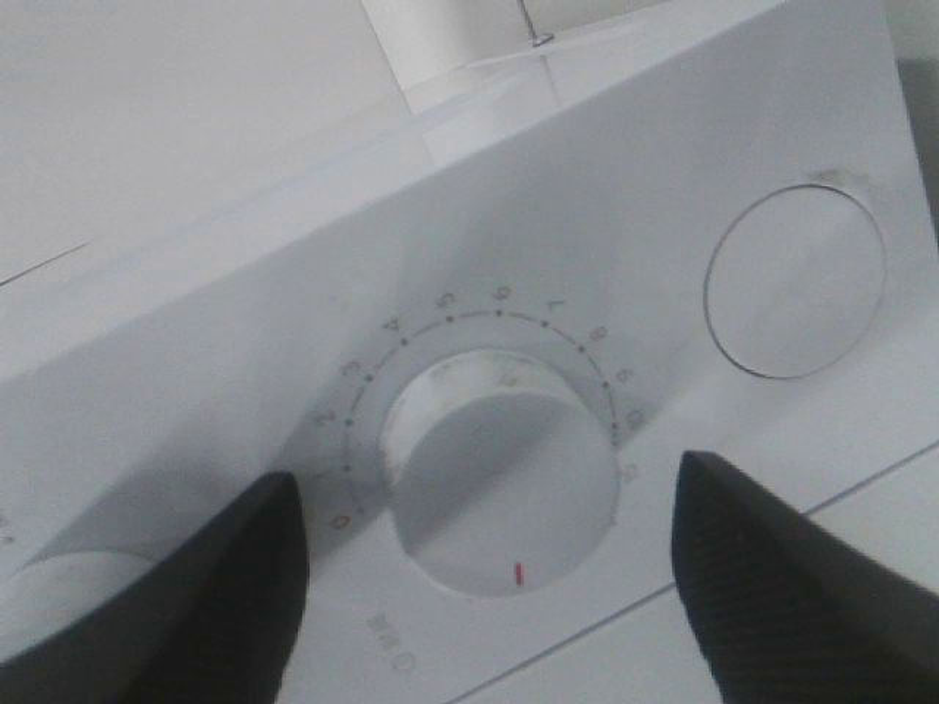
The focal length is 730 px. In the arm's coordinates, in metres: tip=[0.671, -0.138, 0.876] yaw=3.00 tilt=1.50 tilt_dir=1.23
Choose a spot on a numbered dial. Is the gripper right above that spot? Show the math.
Numbered dial: at (499, 470)
Where the gripper would land: (552, 489)
Gap right in the image ≈ -0.008 m
Gap up in the image ≈ 0.006 m
Image right, in the arm's axes = (cos(yaw), sin(yaw)) = (cos(3.00), sin(3.00)) = (-0.990, 0.141)
Image up, in the arm's axes = (-sin(yaw), cos(yaw)) = (-0.141, -0.990)
Move = gap right × image right + gap up × image up = -0.008 × (-0.990, 0.141) + 0.006 × (-0.141, -0.990) = (0.007, -0.007) m
Target = tip + move = (0.671, -0.138) + (0.007, -0.007) = (0.678, -0.145) m
Distance to move = √(0.007² + (-0.007)²) = 0.010 m
Lined up (within 0.02 m)? 0.010 < 0.02, so yes
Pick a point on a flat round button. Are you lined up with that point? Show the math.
Flat round button: at (795, 280)
Where the gripper would land: (552, 489)
Gap right in the image ≈ -0.016 m, ignoring height (the point only appears right of the landing spot because of the viewpoint)
Gap up in the image ≈ -0.015 m, ignoring height (the point only appears above the landing spot because of the viewpoint)
Image right, in the arm's axes = (cos(yaw), sin(yaw)) = (cos(3.00), sin(3.00)) = (-0.990, 0.141)
Image up, in the arm's axes = (-sin(yaw), cos(yaw)) = (-0.141, -0.990)
Move = gap right × image right + gap up × image up = -0.016 × (-0.990, 0.141) + (-0.015) × (-0.141, -0.990) = (0.018, 0.013) m
Target = tip + move = (0.671, -0.138) + (0.018, 0.013) = (0.689, -0.125) m
Distance to move = √(0.018² + 0.013²) = 0.022 m
Lined up (within 0.02 m)? 0.022 ≥ 0.02, so no
